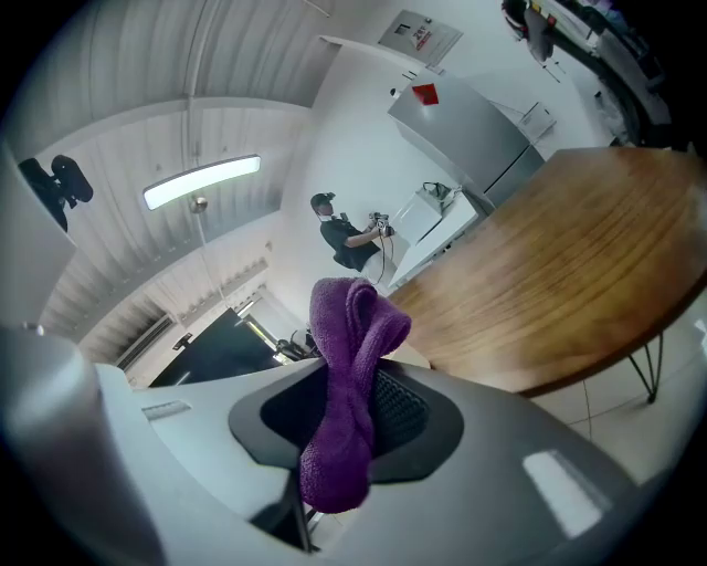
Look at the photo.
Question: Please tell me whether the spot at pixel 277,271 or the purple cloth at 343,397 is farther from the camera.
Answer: The spot at pixel 277,271

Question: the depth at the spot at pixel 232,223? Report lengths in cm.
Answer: 208.0 centimeters

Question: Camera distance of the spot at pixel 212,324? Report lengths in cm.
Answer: 137.3 centimeters

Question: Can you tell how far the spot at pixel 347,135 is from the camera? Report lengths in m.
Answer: 1.519 meters

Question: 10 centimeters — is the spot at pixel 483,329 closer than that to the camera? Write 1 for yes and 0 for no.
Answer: 0

